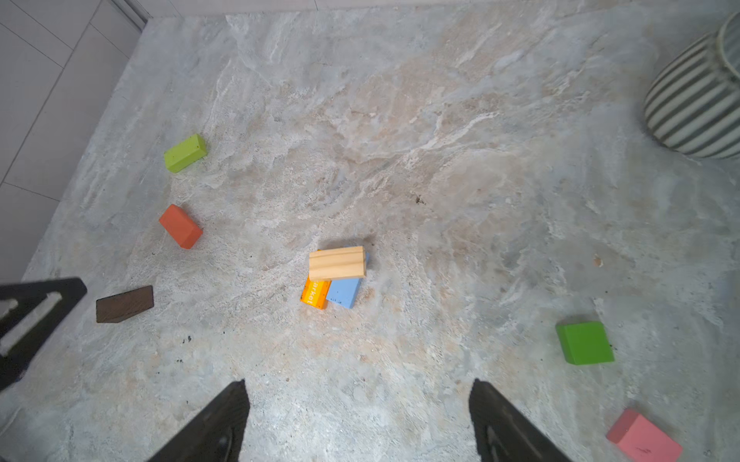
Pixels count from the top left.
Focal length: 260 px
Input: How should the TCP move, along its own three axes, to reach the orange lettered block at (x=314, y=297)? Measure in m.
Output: Left: 0.043 m, down: 0.085 m, forward: 0.171 m
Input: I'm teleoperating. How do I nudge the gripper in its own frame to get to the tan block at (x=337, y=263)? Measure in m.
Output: Left: 0.017 m, down: 0.047 m, forward: 0.175 m
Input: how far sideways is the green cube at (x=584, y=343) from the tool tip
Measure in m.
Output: Right: 0.196 m
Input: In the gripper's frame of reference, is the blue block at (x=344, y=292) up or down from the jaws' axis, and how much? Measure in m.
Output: Down: 0.077 m
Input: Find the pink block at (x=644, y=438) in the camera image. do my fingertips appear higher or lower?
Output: Higher
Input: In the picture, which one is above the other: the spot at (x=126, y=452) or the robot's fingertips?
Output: The robot's fingertips
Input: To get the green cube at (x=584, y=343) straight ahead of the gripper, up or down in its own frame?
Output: Down
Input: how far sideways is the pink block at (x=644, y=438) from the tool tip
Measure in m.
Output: Right: 0.224 m
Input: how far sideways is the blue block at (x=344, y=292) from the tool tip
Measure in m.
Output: Left: 0.010 m
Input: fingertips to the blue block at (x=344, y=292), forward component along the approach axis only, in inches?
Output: Roughly 6.6 in
